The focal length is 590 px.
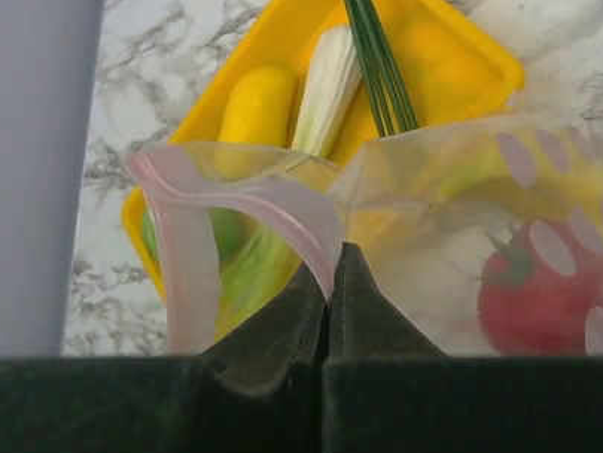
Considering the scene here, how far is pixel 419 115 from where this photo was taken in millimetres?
493

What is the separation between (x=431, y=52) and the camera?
0.491 meters

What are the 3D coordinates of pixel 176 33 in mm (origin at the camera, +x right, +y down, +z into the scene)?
(-151, -235, 711)

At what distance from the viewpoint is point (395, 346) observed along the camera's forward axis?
8.5 cm

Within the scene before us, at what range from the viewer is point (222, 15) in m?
0.666

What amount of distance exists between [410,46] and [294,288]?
1.431 feet

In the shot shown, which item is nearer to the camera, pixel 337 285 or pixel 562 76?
pixel 337 285

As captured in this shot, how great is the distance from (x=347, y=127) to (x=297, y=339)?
0.462m

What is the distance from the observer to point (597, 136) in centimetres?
40.2

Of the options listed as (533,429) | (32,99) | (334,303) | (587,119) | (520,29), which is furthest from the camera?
(32,99)

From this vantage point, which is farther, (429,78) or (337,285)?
(429,78)

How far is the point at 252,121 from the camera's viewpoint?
0.544m

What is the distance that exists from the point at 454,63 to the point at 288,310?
0.425 metres

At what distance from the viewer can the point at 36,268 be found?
80.7 cm

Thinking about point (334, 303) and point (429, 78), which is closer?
point (334, 303)

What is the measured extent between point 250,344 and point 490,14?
0.453 meters

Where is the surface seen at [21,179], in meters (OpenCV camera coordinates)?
(-0.361, -0.062, 0.791)

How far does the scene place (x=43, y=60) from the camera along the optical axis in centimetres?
81.2

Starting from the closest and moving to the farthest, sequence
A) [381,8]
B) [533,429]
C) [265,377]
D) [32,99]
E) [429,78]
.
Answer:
1. [533,429]
2. [265,377]
3. [429,78]
4. [381,8]
5. [32,99]

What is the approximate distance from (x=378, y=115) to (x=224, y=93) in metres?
0.168

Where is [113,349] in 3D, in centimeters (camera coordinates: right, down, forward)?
(-21.6, 14.1, 71.7)

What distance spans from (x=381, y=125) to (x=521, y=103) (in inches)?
4.52

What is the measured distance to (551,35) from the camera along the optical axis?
430 millimetres
